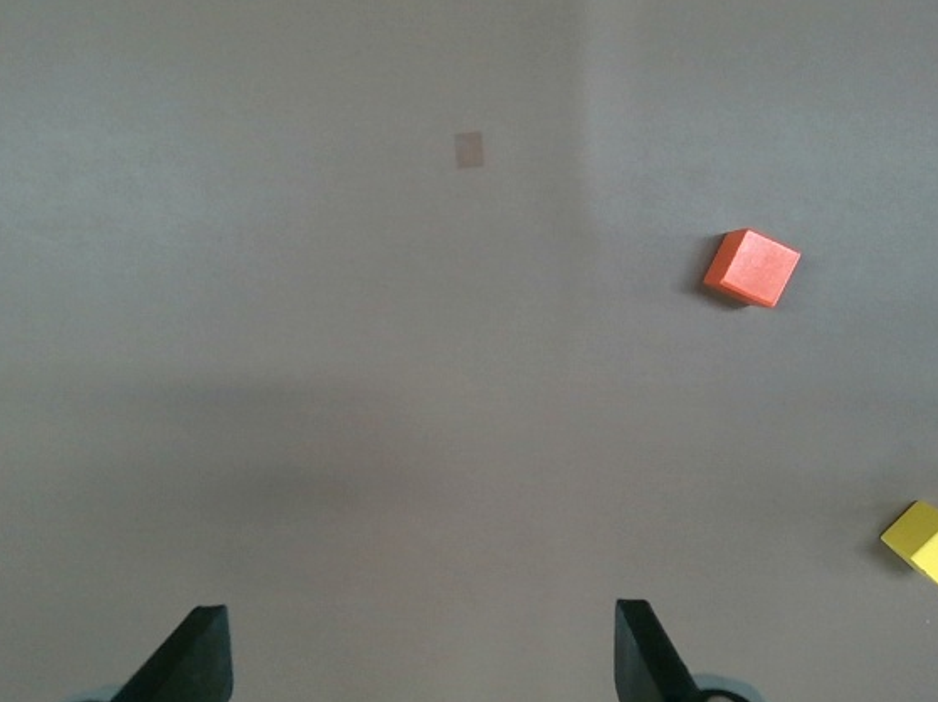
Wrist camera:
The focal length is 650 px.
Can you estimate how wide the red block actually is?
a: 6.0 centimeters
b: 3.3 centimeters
a
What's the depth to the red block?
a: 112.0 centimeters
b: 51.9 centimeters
b
